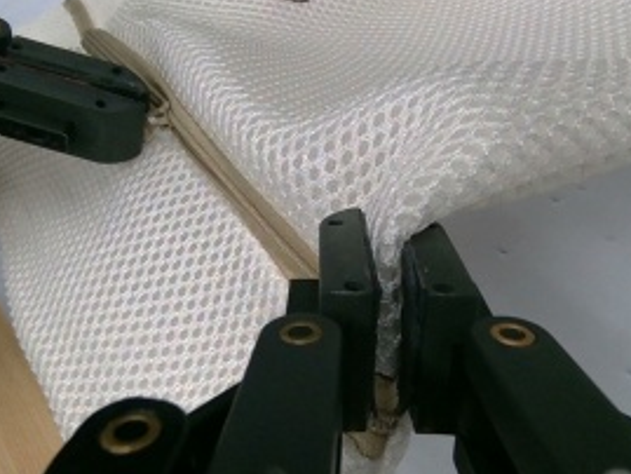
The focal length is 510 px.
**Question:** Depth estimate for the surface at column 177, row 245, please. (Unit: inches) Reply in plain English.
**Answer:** The camera is 5.5 inches from the surface at column 177, row 245.

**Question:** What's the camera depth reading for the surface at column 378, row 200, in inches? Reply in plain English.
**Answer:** The surface at column 378, row 200 sits about 4.3 inches away.

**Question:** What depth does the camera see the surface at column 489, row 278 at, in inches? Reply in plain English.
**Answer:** Depth: 7.0 inches.

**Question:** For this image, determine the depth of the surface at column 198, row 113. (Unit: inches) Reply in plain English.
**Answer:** Depth: 6.0 inches.

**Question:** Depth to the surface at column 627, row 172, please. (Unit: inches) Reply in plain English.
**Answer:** That's 6.9 inches.

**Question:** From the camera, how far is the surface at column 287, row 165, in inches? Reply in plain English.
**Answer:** About 4.8 inches.

